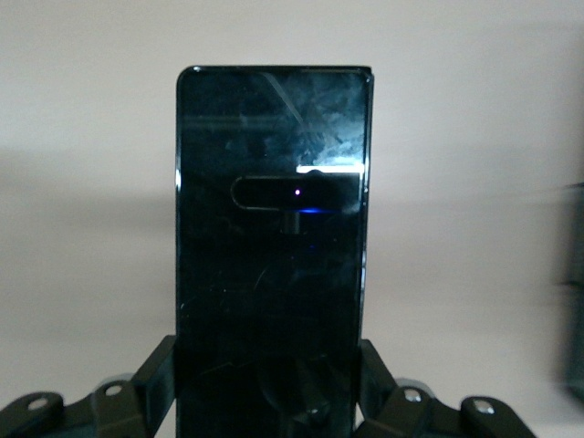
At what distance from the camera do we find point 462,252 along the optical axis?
0.32 m

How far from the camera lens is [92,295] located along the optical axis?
313mm

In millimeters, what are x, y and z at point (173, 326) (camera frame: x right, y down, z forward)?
(-109, 96, 318)

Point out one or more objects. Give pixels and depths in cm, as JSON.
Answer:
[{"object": "black slab", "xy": [275, 238], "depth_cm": 12.0}]

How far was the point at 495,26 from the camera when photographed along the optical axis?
290 mm

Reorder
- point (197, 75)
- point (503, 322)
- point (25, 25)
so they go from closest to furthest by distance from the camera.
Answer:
point (197, 75) < point (25, 25) < point (503, 322)

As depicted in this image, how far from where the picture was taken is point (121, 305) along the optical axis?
314mm

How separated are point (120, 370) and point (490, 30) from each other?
17.31 inches

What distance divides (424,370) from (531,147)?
0.22 m

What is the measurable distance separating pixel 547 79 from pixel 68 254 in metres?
0.44

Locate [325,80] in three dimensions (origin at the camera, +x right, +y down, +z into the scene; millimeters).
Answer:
(10, -45, 114)

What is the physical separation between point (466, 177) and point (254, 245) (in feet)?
0.83

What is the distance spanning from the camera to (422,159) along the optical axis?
303mm

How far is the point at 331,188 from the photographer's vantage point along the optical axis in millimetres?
118

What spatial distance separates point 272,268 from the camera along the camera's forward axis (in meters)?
0.12

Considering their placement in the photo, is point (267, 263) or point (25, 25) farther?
point (25, 25)

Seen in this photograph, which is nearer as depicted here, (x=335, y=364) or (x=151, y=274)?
(x=335, y=364)

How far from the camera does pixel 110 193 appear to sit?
0.988 ft
